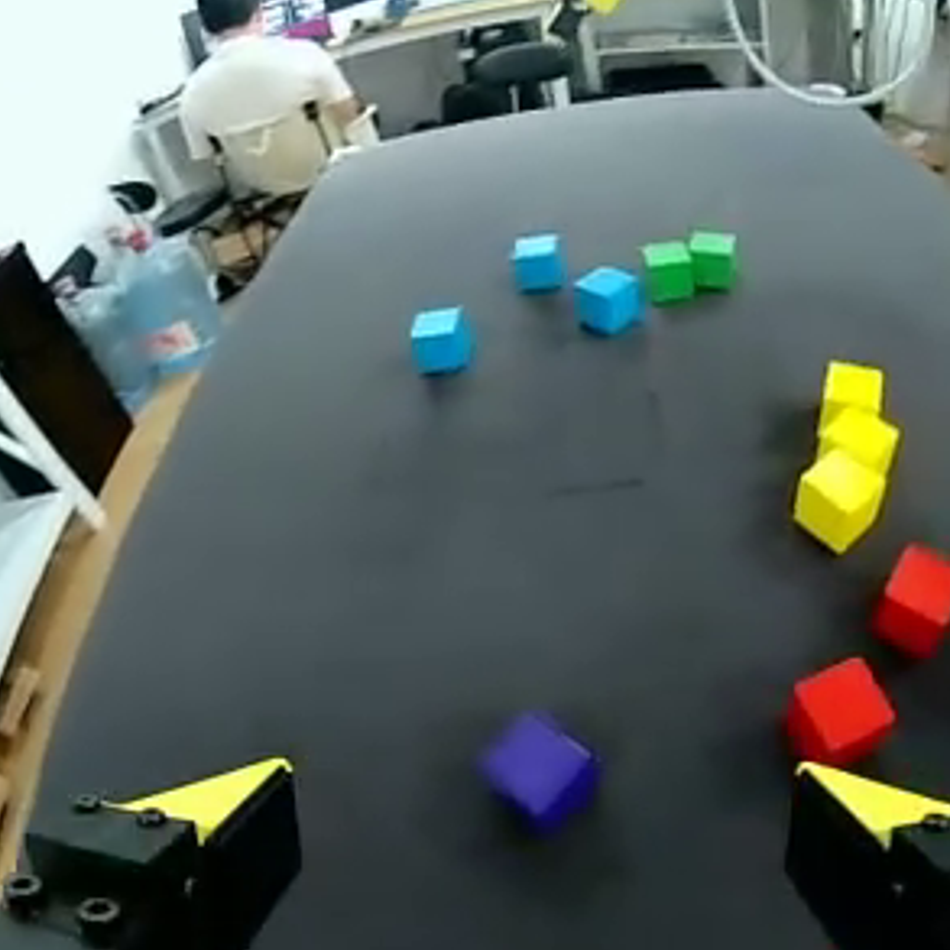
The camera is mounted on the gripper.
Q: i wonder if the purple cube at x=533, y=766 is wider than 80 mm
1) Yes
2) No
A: 2
